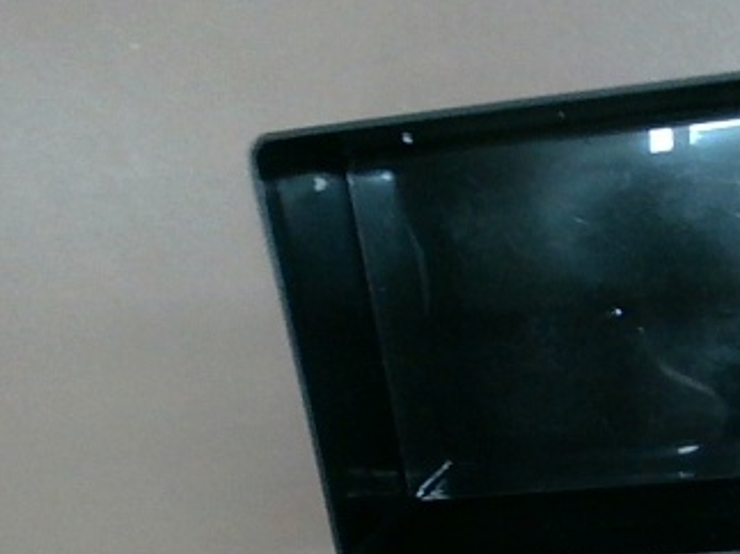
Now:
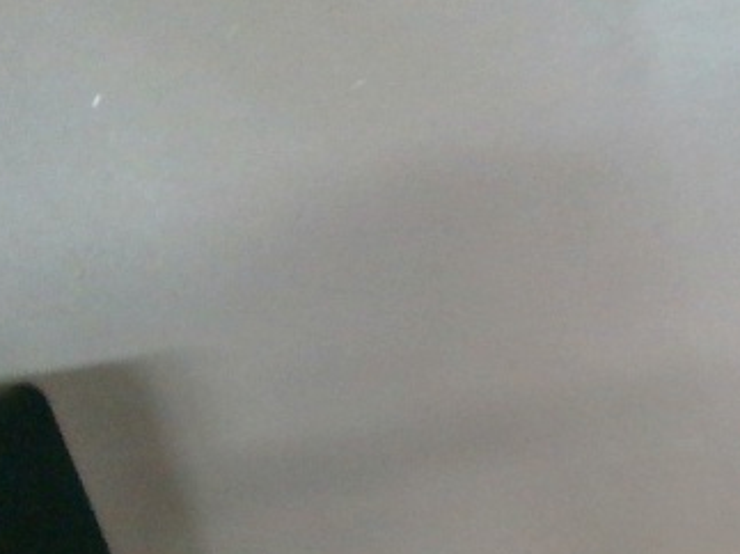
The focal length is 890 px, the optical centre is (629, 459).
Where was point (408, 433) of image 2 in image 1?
[160, 369]
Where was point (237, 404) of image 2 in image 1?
[14, 316]
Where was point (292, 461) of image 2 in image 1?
[57, 377]
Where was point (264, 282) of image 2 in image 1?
[45, 209]
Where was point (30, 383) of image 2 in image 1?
out of view
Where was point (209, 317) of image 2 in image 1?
out of view
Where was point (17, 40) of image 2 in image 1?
out of view
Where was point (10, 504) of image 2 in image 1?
out of view
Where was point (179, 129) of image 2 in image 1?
out of view
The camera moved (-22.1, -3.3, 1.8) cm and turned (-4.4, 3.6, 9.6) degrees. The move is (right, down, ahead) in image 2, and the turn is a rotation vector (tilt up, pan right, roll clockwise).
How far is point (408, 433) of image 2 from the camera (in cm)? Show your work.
Same point in image 1: (160, 369)
Lens distortion: small
Without the rotation = (160, 369) rotated by (4.4, -3.6, -9.6) degrees = (67, 383)
Shift in x = 67 − 408 = -341 px
Pixels from centre = 67 − 629 = -562 px
Depth = (focal length × move right − pixels from centre × move ahead) / shift = (890 × (-22.1) − (-562) × 1.8) / (-341) = (-19669 − (-1011.6)) / (-341) = -18657.4 / (-341) = 54.7 cm
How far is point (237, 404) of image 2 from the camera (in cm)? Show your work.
Same point in image 1: (14, 316)
Lens distortion: too large to triangulate
Depth ≈ 53.0 cm
